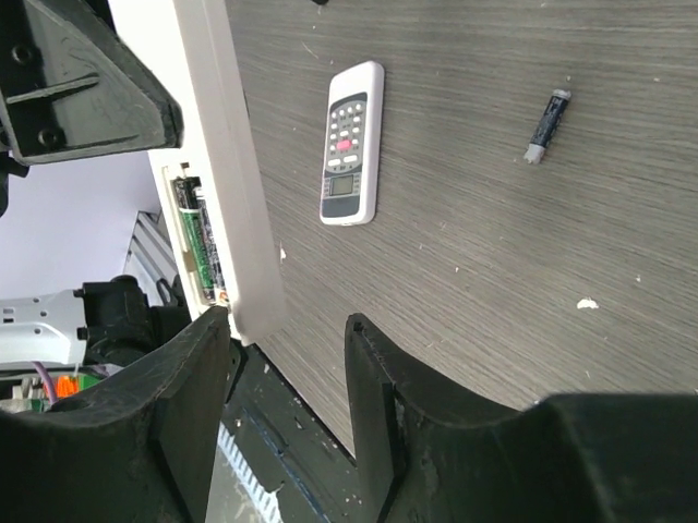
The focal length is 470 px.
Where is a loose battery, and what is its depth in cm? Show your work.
Location: (548, 125)
Edges: (530, 162), (564, 89)
Size in the image = √((564 - 530)² + (162 - 89)²) = 81 px
True size ≈ 4.3 cm
Depth = focal length · true size / size in the image = 470 · 4.3 / 81 = 25.0 cm
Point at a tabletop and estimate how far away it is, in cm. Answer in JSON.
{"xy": [506, 274], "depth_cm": 29.1}
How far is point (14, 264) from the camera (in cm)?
72.8
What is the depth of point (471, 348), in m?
0.305
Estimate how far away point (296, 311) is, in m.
0.450
